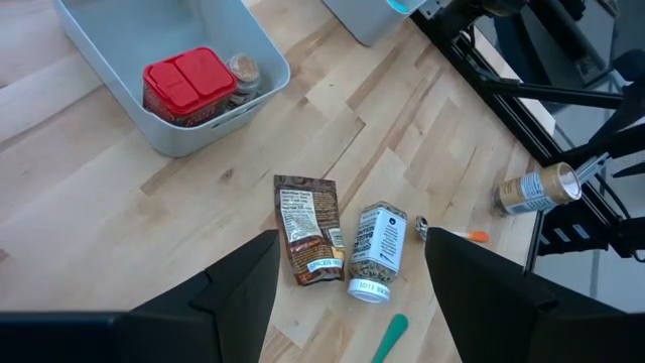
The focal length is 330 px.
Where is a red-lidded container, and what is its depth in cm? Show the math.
Position in the image: (188, 81)
Edge pixels: (144, 106), (231, 73)
Apparent size = √((231 - 144)² + (106 - 73)²) = 93 px
True size ≈ 7.6 cm
Distance = focal length · true size / apparent size = 330 · 7.6 / 93 = 27.0 cm
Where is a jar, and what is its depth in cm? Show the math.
Position in the image: (375, 262)
Edge pixels: (367, 300), (388, 204)
Apparent size = √((388 - 367)² + (300 - 204)²) = 98 px
True size ≈ 11.0 cm
Distance = focal length · true size / apparent size = 330 · 11.0 / 98 = 37.0 cm
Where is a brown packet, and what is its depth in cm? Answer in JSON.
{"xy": [307, 216], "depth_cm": 36.3}
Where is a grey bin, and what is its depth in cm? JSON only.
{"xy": [128, 33], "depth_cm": 33.6}
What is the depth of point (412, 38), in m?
0.587
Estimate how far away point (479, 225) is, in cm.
51.5
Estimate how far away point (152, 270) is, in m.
0.282
